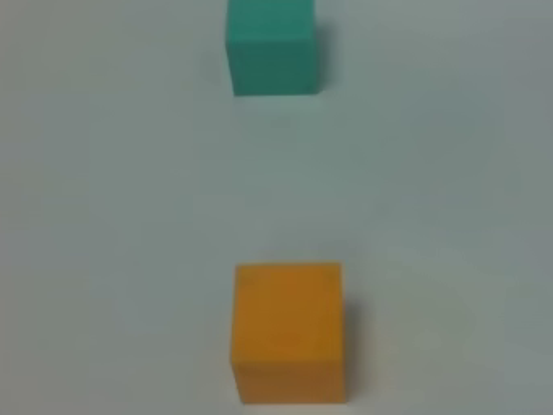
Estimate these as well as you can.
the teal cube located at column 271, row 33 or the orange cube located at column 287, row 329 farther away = teal cube
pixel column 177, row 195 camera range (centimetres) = 44
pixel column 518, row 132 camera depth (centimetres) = 45
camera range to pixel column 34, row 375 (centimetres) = 39
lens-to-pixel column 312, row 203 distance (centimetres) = 43
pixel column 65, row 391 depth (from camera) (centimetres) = 38
